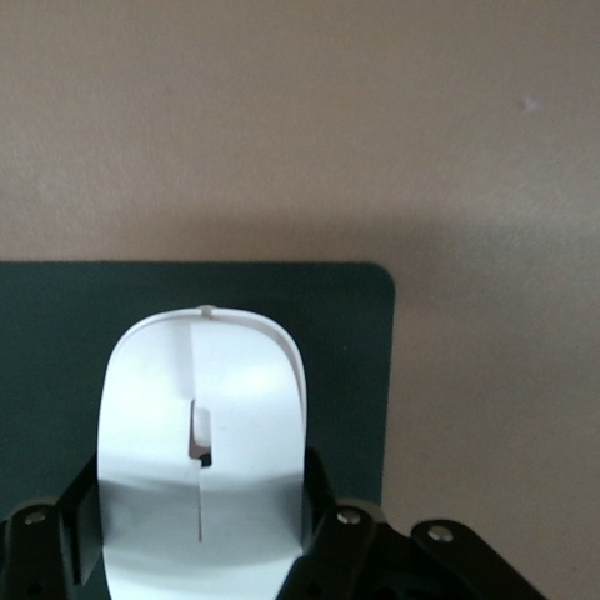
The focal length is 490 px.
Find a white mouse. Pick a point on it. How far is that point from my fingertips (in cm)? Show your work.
Where the fingertips would meet: at (206, 488), depth: about 16.4 cm
White mouse: at (203, 409), depth: about 12.3 cm
Ahead = object depth - fingertip depth = 12.3 - 16.4 = -4.1 cm
Right of the fingertips: about 0.2 cm
Down from the fingertips: about -3.6 cm
Straight-line distance = sqrt(ahead^2 + right^2 + down^2) = sqrt((-4.1)^2 + 0.2^2 + (-3.6)^2) = 5.5 cm
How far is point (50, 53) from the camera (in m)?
0.164
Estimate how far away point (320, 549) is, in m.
0.098
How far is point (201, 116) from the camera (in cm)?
16.9
